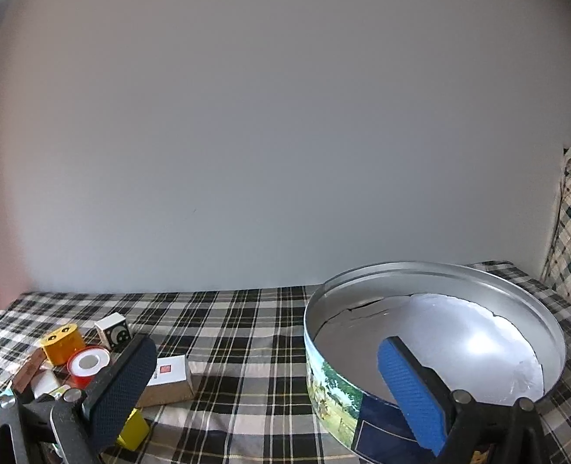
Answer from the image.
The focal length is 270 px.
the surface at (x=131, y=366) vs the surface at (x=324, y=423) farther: the surface at (x=324, y=423)
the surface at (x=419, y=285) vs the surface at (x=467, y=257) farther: the surface at (x=467, y=257)
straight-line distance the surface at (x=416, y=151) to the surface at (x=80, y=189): 23.4 inches
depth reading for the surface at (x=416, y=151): 15.4 inches
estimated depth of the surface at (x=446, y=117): 14.8 inches
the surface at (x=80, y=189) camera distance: 15.3 inches
